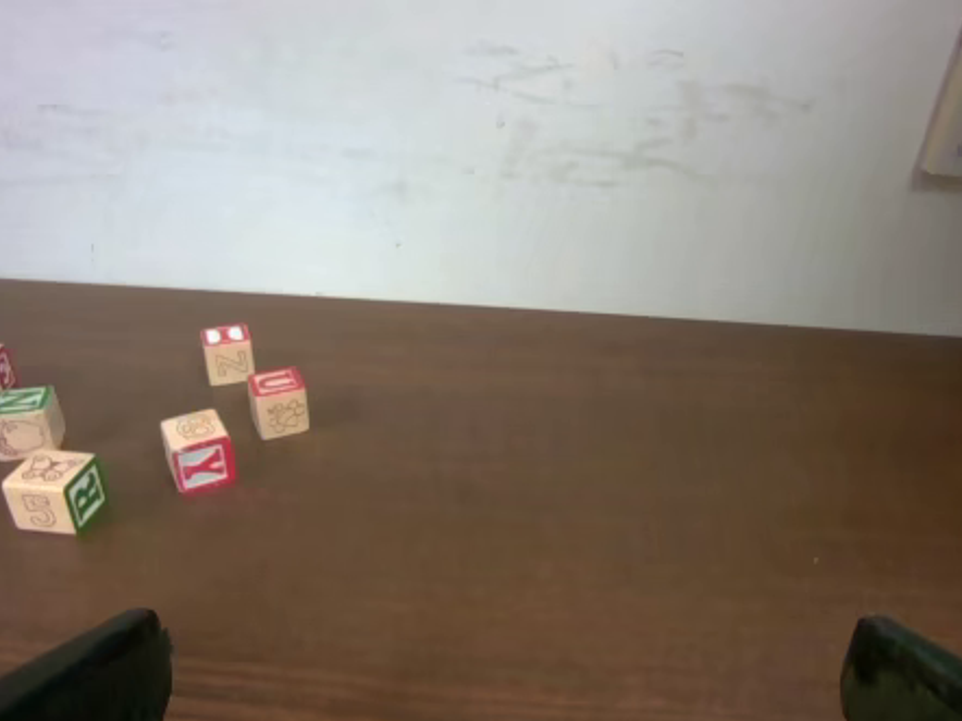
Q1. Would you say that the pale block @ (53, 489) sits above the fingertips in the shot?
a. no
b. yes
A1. b

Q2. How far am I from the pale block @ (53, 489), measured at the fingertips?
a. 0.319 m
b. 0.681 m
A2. a

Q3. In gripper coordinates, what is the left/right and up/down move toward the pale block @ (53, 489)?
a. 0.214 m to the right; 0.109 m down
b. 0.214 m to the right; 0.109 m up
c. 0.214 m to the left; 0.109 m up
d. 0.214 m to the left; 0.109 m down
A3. d

